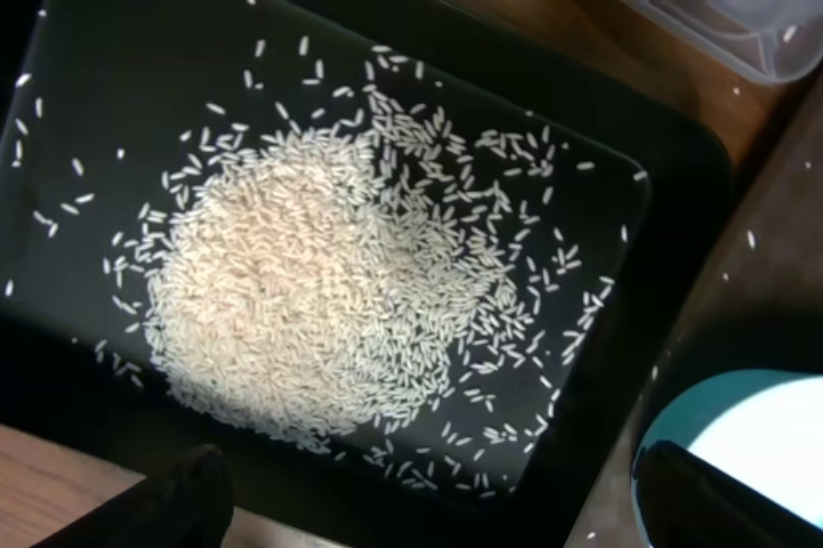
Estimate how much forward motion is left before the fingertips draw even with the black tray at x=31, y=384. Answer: around 9.1 centimetres
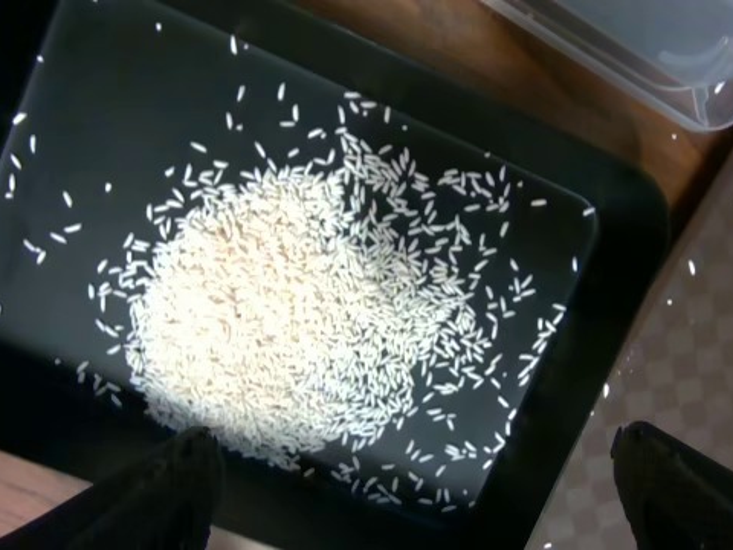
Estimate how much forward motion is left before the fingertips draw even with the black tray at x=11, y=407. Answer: around 8.4 centimetres
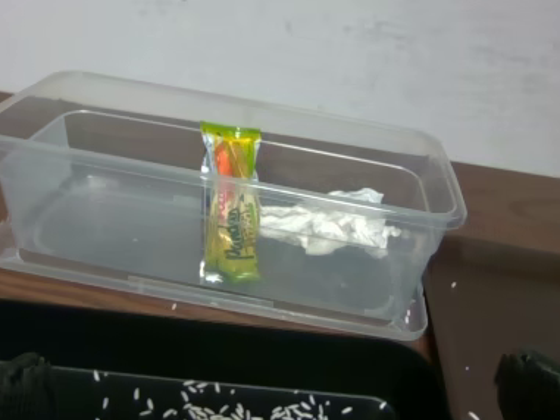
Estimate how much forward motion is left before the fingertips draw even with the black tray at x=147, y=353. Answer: around 13.9 centimetres
